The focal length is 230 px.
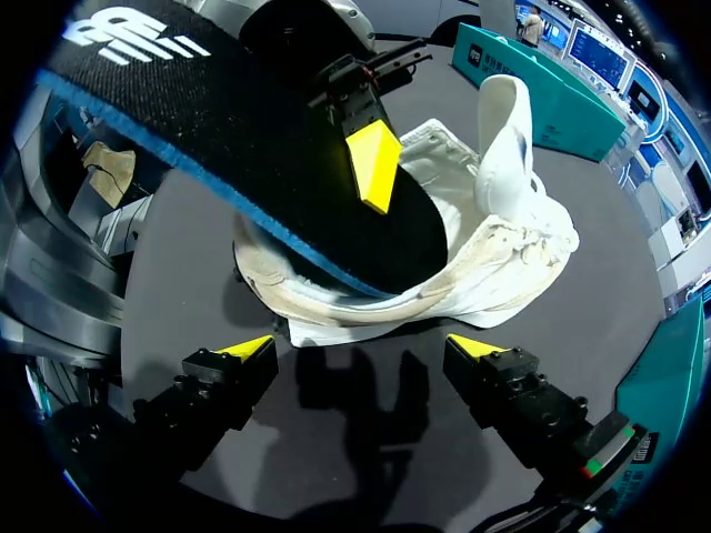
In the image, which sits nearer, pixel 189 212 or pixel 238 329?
pixel 238 329

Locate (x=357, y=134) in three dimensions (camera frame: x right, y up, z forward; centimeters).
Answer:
(-0.2, 5.8, 10.3)

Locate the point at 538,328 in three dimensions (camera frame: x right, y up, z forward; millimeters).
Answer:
(172, -70, 172)

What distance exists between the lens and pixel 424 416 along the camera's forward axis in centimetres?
14.7

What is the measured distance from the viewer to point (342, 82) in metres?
0.11

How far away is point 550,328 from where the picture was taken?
171 mm

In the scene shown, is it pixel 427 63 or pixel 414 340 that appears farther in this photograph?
pixel 427 63

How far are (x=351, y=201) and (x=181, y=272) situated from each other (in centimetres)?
21.6

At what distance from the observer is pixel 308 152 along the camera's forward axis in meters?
0.08

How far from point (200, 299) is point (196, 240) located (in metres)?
0.07

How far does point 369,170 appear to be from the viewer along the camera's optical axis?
0.10 metres

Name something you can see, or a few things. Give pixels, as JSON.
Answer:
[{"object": "shoe", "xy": [500, 245]}, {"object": "insole", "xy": [257, 146]}]

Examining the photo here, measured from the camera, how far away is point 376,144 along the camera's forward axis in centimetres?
9.9

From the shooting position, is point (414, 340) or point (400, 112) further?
point (400, 112)

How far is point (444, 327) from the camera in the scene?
0.18 metres

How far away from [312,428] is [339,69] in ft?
0.83

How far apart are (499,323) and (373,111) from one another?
192mm

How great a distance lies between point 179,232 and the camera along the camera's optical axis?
21.9 centimetres
